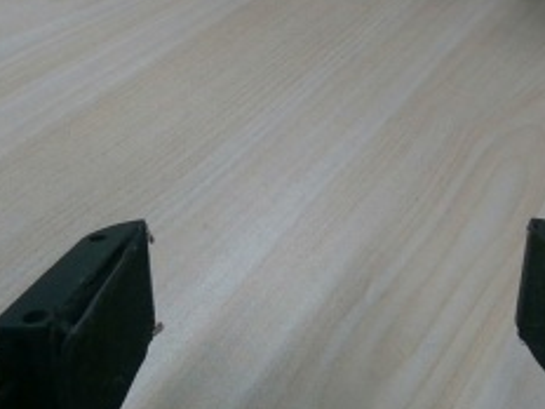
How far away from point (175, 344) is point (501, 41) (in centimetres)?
19.7

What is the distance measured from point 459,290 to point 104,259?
0.106 metres

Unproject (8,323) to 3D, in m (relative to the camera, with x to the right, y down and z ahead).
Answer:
(-0.032, 0.014, 0.062)

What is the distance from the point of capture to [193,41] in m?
0.200

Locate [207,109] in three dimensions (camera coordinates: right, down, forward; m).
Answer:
(-0.022, -0.033, 0.178)

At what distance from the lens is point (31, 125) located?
0.164m

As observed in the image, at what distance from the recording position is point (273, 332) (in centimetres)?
13.2

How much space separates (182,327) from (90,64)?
106mm

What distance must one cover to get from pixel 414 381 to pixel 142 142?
109 mm

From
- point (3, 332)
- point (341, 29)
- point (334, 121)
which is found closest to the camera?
point (3, 332)

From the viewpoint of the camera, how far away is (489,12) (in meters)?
0.242

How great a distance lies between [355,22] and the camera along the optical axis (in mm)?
222

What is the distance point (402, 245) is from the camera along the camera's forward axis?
154 millimetres

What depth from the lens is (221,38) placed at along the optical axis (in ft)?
0.664

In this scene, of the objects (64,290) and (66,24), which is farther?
(66,24)

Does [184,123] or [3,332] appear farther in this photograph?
[184,123]

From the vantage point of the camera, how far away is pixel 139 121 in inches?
6.73

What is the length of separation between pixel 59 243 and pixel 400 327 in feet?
0.313

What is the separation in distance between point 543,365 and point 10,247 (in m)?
0.129

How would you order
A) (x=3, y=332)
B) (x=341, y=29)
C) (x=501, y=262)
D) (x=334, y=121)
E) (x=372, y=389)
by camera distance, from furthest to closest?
(x=341, y=29)
(x=334, y=121)
(x=501, y=262)
(x=372, y=389)
(x=3, y=332)

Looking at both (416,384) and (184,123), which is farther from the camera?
(184,123)

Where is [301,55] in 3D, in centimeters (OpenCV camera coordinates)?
(1.2, -5.9, 20.3)

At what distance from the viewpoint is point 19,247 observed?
0.453 feet
